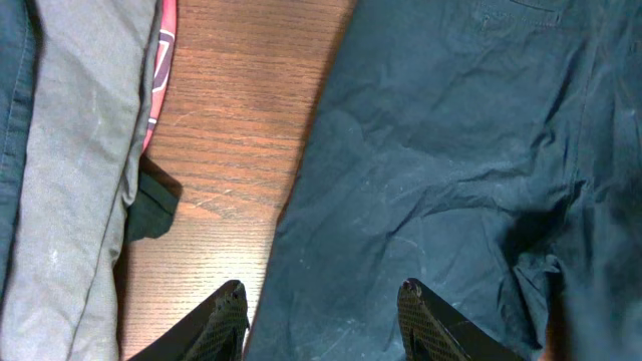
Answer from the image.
Compared with the jaws, the grey garment at (83, 145) is off to the left.
